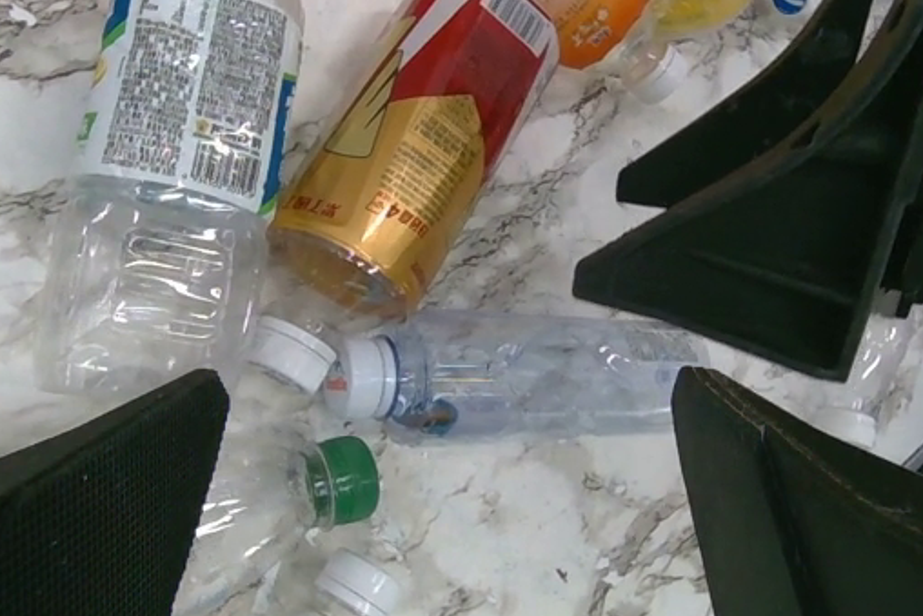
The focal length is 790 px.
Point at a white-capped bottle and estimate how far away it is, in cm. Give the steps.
Position in the image: (175, 184)
Endpoints: (86, 113), (283, 149)
Span in pixels = √((283 - 86)² + (149 - 113)²) = 200 px
Real span ≈ 6.0 cm
Distance = focal length · real span / span in pixels = 790 · 6.0 / 200 = 23.7 cm
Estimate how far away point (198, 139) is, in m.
0.247
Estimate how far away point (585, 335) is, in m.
0.360
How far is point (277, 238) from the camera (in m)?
0.292
